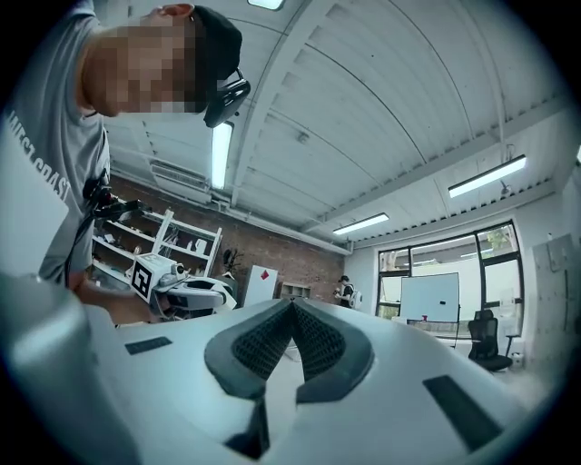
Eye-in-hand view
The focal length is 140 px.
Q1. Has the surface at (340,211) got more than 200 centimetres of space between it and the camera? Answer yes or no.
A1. yes

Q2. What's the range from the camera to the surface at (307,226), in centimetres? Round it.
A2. about 357 centimetres

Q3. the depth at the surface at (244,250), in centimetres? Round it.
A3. about 309 centimetres

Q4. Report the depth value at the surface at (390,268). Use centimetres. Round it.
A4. about 329 centimetres

